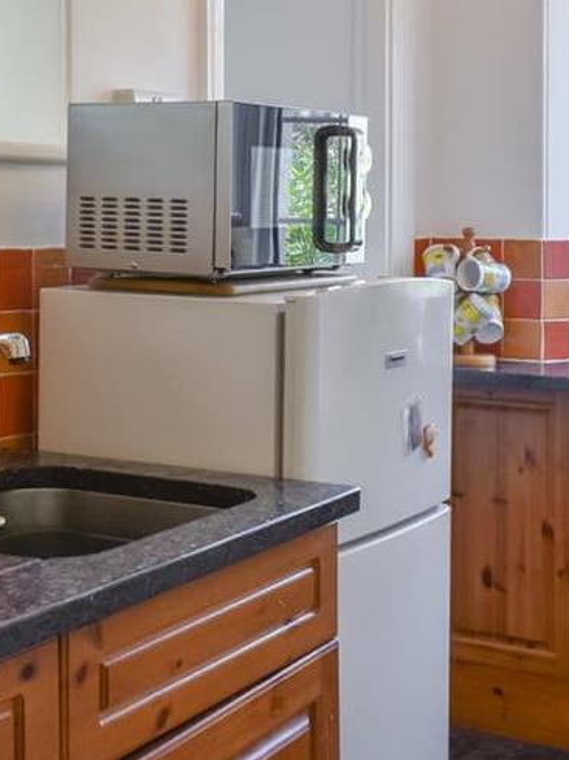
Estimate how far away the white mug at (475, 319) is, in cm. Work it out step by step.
Endpoints: (477, 293), (477, 345)
Real size ≈ 12.7 cm
Size in pixels = 345 - 293 = 52 px
Focal length ≈ 1410 px
Distance = focal length × real size / size in pixels = 1410 × 12.7 / 52 = 344.4 cm
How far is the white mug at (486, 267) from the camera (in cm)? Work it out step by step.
Endpoints: (454, 275), (511, 275)
Real size ≈ 13.8 cm
Size in pixels = 511 - 454 = 57 px
Distance = focal length × real size / size in pixels = 1410 × 13.8 / 57 = 341.4 cm
